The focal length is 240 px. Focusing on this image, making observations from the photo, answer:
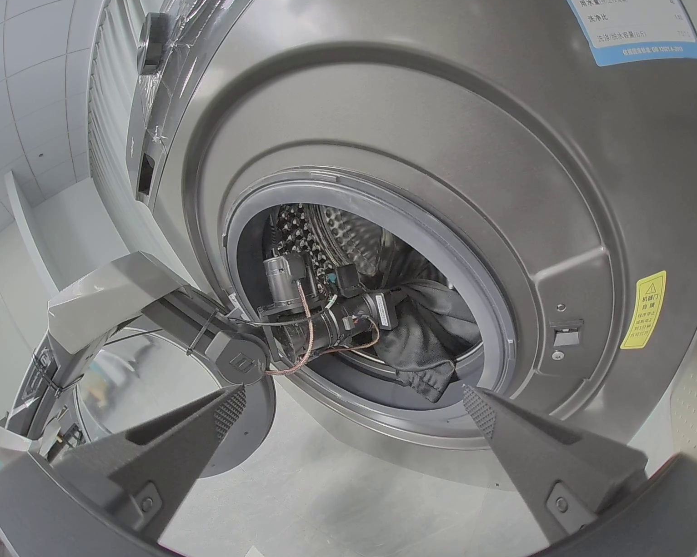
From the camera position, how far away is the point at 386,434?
0.343 m

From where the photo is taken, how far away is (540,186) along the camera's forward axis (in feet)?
0.270

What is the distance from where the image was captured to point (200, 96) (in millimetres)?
132

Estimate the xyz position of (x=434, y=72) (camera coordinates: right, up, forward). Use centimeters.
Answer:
(3.6, 8.6, 7.4)

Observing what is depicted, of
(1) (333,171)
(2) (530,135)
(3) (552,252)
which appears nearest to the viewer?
(2) (530,135)

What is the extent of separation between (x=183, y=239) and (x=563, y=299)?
42.8 centimetres

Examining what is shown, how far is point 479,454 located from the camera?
0.812 ft

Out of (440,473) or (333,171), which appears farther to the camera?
(440,473)

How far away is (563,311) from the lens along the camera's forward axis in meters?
0.108

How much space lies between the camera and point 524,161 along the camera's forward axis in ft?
0.262

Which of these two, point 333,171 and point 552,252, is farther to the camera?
point 333,171

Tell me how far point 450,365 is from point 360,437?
11.62 inches

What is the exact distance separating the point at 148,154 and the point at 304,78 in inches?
9.90

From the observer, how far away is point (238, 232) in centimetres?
22.0

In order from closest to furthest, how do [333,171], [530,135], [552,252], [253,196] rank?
[530,135], [552,252], [333,171], [253,196]

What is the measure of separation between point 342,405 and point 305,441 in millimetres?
428

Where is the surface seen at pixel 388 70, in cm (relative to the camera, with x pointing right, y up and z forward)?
(1.8, 9.3, 8.3)

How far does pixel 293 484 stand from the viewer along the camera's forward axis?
535mm

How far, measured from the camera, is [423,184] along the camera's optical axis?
114 millimetres

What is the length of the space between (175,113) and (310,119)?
148 millimetres

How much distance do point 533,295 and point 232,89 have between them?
23.1 cm

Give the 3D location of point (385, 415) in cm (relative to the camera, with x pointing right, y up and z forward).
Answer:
(5.3, -19.5, 30.9)

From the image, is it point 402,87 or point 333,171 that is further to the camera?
point 333,171
